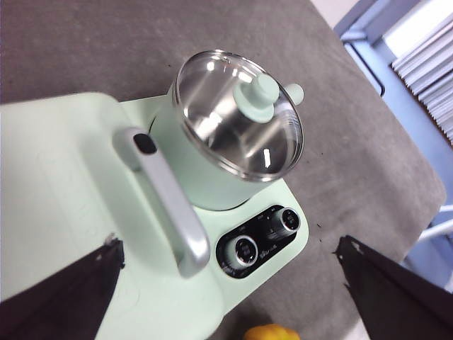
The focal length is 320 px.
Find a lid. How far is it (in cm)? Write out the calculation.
Position in the image: (241, 120)
Edges: (186, 63), (291, 168)
Size in the image = sqrt((291 - 186)^2 + (168 - 63)^2) = 148 px
Actual size ≈ 15.3 cm
Depth = focal length * actual size / size in the image = 320 * 15.3 / 148 = 33.1 cm
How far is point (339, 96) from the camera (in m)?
0.768
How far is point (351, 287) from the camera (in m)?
0.112
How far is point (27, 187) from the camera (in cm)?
25.4
